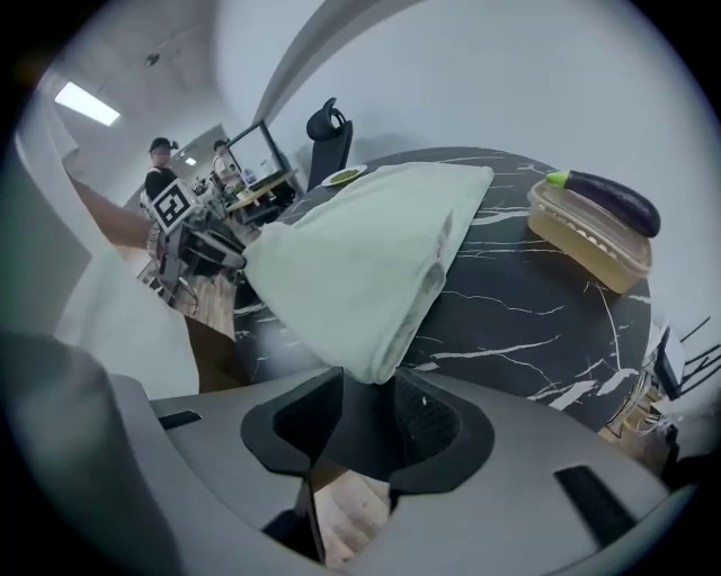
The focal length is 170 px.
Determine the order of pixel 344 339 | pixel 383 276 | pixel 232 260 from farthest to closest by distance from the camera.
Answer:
pixel 232 260 > pixel 383 276 > pixel 344 339

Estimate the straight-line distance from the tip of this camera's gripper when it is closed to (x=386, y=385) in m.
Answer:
0.033

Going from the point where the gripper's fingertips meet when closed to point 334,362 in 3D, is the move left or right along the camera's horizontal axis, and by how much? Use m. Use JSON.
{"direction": "left", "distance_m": 0.021}

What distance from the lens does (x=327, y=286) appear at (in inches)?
6.96

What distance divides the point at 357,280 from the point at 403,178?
29.7 cm

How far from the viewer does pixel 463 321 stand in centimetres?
12.6

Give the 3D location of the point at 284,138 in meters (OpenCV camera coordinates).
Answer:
(-0.923, -1.661, 1.441)

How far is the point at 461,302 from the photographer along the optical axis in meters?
0.136

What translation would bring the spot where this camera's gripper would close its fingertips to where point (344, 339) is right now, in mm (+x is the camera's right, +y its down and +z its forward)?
(-12, -8, 34)

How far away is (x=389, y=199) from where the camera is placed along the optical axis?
0.873 feet

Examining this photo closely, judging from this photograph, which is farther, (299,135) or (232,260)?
(299,135)

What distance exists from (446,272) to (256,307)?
0.247 metres

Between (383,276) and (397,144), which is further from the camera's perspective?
(397,144)

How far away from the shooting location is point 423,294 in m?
0.144

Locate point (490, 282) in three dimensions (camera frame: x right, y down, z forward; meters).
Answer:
(0.115, -0.003, 0.138)

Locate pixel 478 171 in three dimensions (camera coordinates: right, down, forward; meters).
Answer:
(0.234, -0.243, 0.280)

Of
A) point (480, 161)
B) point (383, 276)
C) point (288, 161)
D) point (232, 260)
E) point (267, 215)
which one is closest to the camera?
point (383, 276)

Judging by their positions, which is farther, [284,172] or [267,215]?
[284,172]

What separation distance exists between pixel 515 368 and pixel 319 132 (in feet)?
3.363

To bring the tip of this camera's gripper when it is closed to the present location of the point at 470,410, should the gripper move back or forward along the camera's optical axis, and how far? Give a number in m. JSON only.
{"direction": "back", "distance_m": 0.053}

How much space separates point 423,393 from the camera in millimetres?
72

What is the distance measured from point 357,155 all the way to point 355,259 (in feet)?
3.621

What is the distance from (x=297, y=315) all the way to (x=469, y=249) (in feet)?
0.657

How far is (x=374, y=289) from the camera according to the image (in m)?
0.157

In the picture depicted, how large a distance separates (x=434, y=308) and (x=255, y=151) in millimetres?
1577

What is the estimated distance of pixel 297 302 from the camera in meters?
0.184

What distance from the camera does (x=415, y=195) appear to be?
0.833 ft
